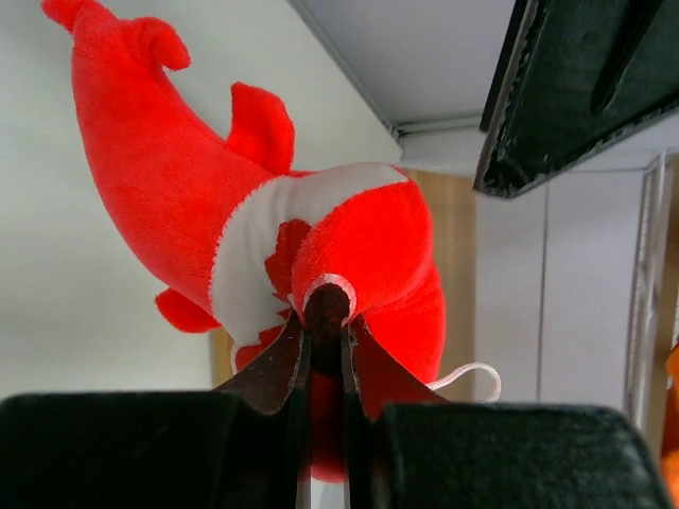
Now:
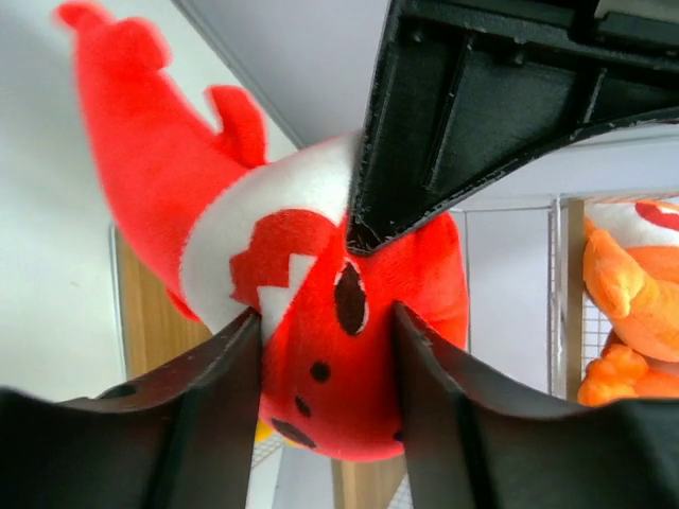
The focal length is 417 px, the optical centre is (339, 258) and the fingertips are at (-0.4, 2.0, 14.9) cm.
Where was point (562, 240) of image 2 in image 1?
[663, 202]
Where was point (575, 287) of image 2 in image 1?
[674, 251]
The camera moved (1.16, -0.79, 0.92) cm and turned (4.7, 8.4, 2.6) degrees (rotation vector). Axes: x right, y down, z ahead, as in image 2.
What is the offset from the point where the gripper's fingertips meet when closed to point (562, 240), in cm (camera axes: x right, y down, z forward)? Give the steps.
Same point in image 1: (663, 202)
Lens distortion: small
Corrected for the turn = (663, 202) rotated by (-4.7, -8.4, -2.6) degrees = (571, 228)
Shift in y = 228 - 240 = -12 px
Pixels from centre = 228 - 258 = -30 px
Depth = (focal length * move down - pixels from centre * move ahead) / shift = (417 * (-0.79) - (-30) * 0.92) / (-12) = (-329.43 - (-27.6)) / (-12) = -301.83 / (-12) = 25.2 cm
Right of the camera: about 13.7 cm
Down from the camera: about -1.1 cm
Offset = (right, down, depth) - fingertips = (13.7, -1.1, 25.2) - (-0.4, 2.0, 14.9) = (14.1, -3.1, 10.3) cm
Between the fingers? no
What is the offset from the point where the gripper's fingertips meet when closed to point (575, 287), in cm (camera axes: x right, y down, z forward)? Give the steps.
Same point in image 1: (674, 251)
Lens distortion: small, but there's too little parallax to triangulate reliably
Estimated depth: about 24.4 cm
Right of the camera: about 14.0 cm
Down from the camera: about 1.8 cm
Offset = (right, down, depth) - fingertips = (14.0, 1.8, 24.4) - (-0.4, 2.0, 14.9) = (14.4, -0.2, 9.5) cm
Between the fingers? no
